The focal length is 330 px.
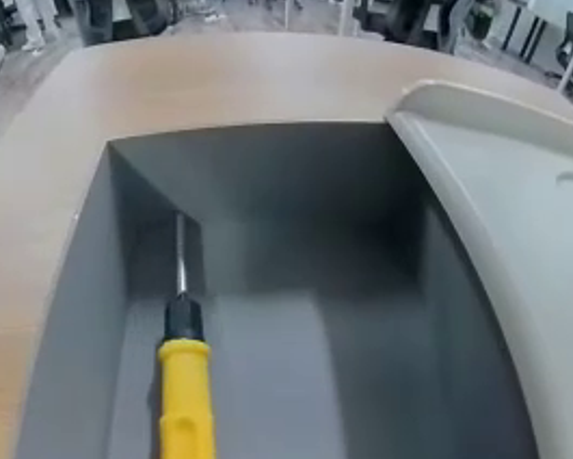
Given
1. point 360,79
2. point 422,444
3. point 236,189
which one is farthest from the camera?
point 360,79

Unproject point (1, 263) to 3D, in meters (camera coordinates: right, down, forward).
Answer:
(-0.161, 0.010, 0.143)

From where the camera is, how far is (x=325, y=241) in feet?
0.556

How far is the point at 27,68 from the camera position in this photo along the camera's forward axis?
2.575m

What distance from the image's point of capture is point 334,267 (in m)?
0.160

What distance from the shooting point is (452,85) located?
13.4 cm

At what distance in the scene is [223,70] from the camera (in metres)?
0.341

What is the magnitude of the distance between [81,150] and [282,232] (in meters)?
0.174

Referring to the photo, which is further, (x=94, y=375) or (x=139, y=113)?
(x=139, y=113)

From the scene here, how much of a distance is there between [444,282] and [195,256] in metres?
0.109

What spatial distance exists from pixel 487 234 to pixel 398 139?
0.062 m

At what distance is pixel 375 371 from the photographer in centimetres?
12.8

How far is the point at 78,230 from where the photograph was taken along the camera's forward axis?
0.319ft

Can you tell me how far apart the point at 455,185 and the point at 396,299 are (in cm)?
6.2

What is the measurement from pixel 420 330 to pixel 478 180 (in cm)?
6.6

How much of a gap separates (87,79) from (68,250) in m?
0.329

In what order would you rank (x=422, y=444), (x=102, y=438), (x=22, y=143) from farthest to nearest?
1. (x=22, y=143)
2. (x=422, y=444)
3. (x=102, y=438)

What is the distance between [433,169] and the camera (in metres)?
0.114

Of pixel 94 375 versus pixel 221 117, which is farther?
pixel 221 117

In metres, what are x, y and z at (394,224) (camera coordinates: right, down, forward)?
(0.056, -0.004, 0.178)

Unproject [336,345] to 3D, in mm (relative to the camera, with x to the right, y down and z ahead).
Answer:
(22, 47, 134)

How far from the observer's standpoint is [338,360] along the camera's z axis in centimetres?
12.9
